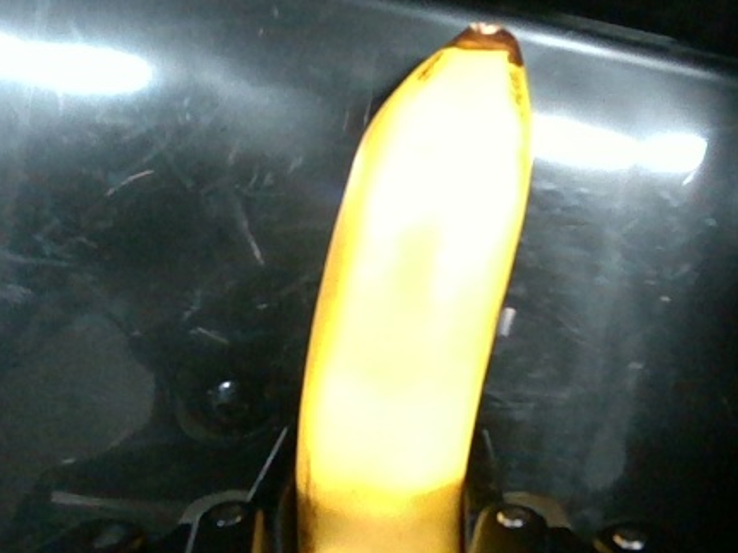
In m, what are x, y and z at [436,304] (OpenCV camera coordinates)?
(0.013, 0.005, 0.123)

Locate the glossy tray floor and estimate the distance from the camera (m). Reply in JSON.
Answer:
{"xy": [46, 265], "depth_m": 0.167}

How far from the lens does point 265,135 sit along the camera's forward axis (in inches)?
6.34

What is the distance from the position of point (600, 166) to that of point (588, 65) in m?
0.025

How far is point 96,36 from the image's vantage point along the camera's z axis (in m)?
0.158

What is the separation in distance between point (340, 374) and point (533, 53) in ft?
0.300

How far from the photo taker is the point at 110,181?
164 millimetres

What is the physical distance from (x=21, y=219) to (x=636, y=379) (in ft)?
0.521

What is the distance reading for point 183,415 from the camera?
0.568 feet

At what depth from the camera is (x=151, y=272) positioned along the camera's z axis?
0.167 metres

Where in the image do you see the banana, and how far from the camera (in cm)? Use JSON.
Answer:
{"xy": [421, 320], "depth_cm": 12.3}

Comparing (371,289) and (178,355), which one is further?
(178,355)

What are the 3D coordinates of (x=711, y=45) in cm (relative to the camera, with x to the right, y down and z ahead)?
(8.4, -5.7, 15.2)

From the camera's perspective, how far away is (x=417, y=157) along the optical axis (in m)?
0.120

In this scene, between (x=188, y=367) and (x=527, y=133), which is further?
(x=188, y=367)

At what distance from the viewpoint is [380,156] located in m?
0.122

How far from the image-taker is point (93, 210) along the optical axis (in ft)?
0.541

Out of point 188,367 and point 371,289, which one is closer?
point 371,289

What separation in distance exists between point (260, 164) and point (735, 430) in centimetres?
14.2
